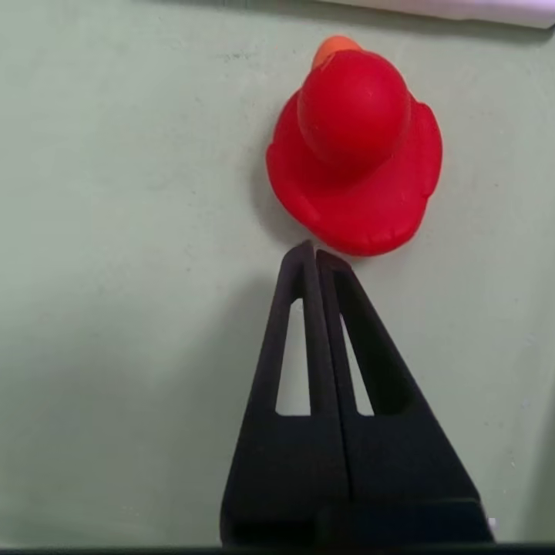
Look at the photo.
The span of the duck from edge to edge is 5 centimeters.
